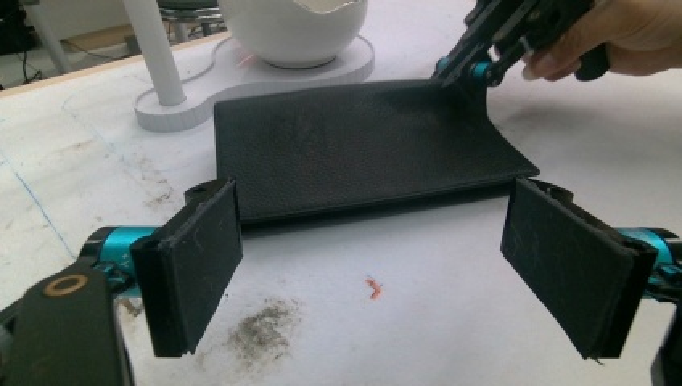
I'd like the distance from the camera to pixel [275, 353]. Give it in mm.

Around 145mm.

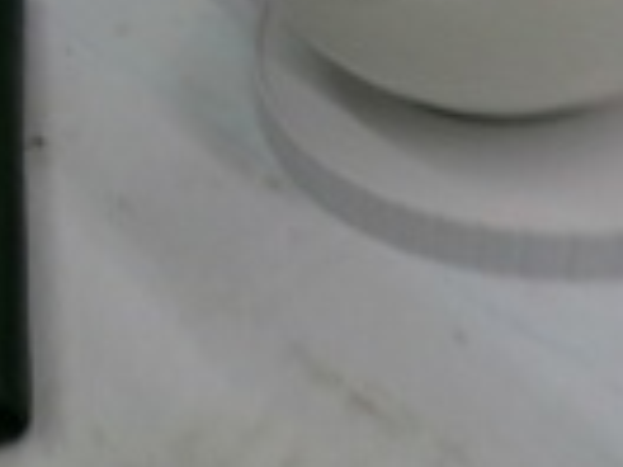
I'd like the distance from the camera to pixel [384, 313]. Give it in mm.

Around 241mm.

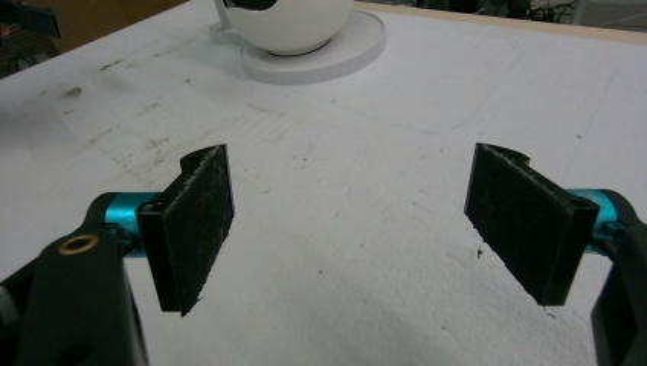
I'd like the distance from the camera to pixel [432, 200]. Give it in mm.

Around 200mm.

